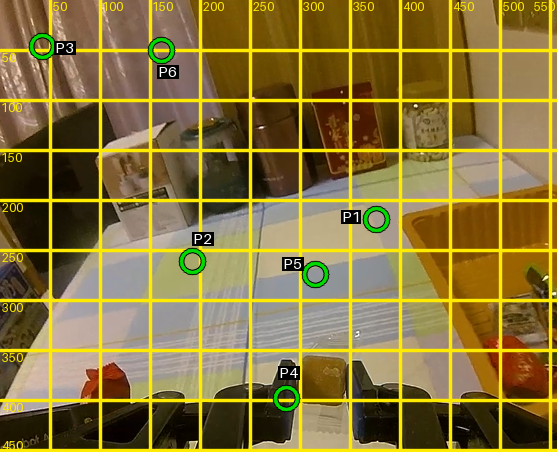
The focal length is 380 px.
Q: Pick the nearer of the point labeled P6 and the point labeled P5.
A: point labeled P5
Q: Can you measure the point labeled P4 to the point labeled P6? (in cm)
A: 161.5
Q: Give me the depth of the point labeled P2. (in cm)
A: 58.9
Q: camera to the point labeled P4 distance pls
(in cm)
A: 9.3
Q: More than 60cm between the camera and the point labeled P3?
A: yes
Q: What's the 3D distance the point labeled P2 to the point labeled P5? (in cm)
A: 21.7
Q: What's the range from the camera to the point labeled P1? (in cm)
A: 54.1
